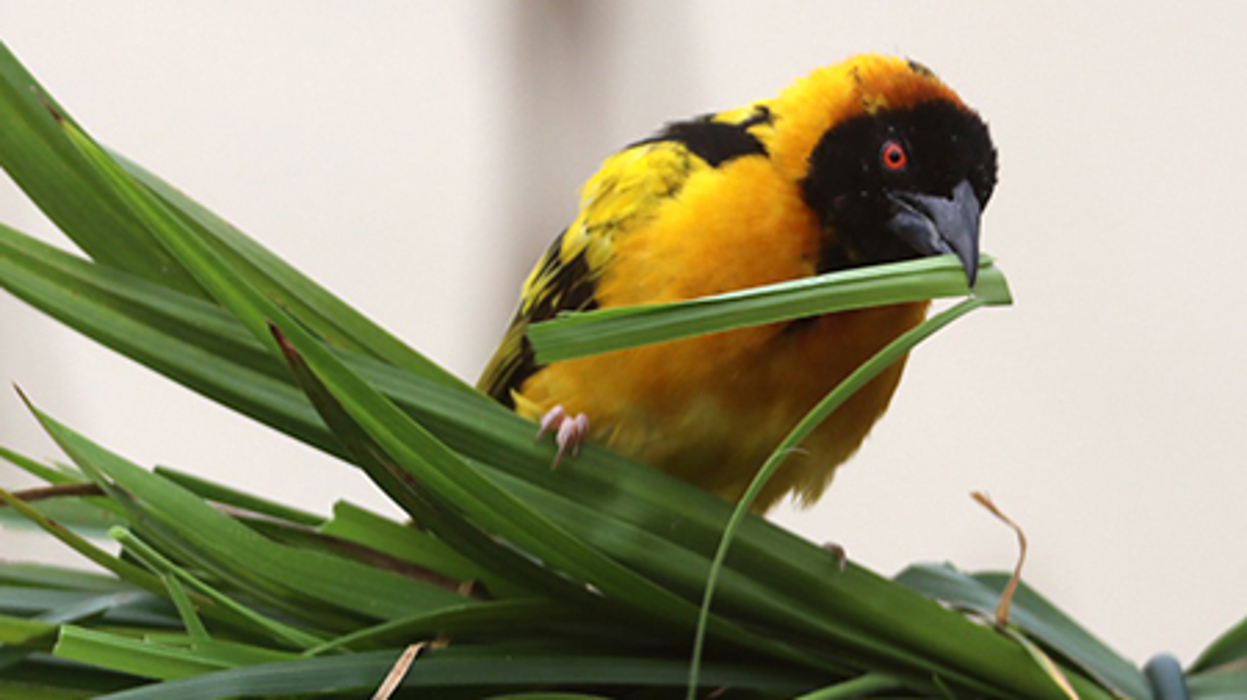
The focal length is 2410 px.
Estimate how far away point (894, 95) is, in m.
0.540
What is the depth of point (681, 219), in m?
0.526
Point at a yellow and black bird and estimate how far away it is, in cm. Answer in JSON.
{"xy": [750, 233], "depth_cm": 52.3}
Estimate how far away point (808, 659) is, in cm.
43.2
